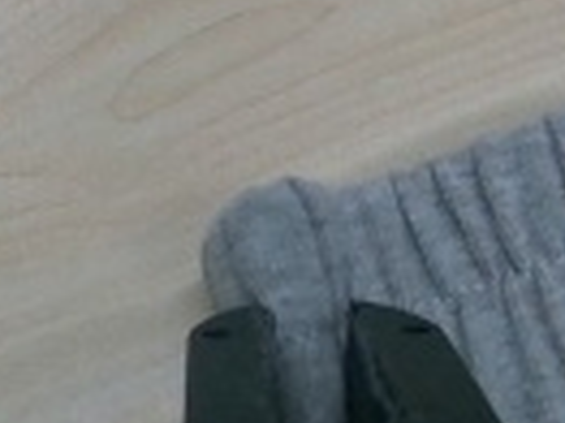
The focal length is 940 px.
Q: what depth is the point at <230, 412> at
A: ~0.081 meters
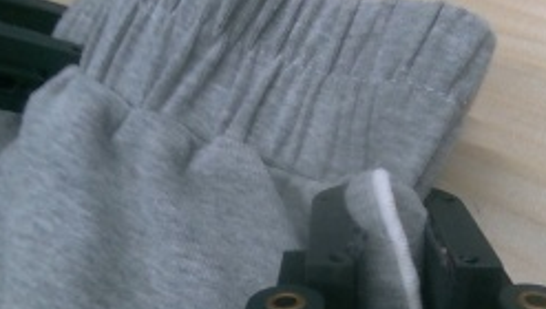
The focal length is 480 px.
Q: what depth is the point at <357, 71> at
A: ~0.101 meters
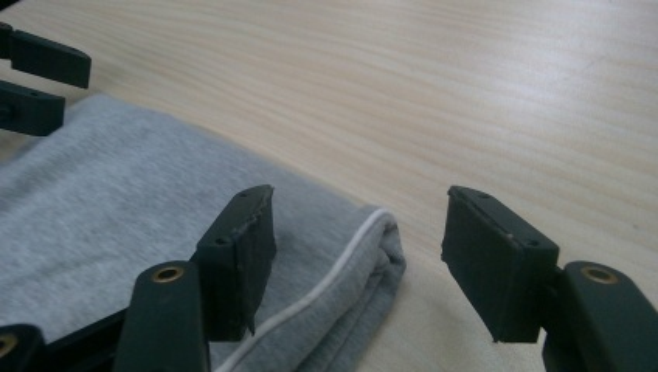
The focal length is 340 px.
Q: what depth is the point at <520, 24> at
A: ~0.207 meters
